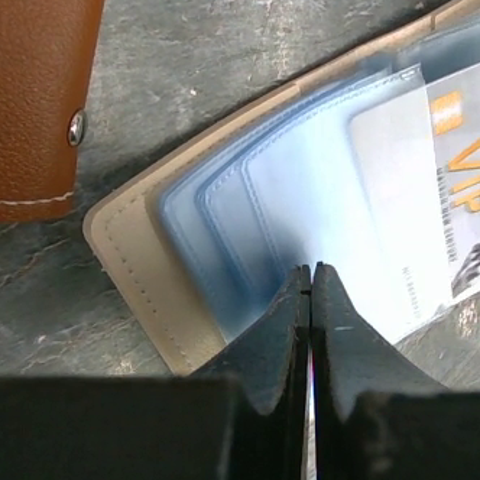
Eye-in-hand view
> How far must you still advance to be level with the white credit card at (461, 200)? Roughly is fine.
3 centimeters
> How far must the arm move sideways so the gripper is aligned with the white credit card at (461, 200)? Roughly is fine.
Right 4 centimeters
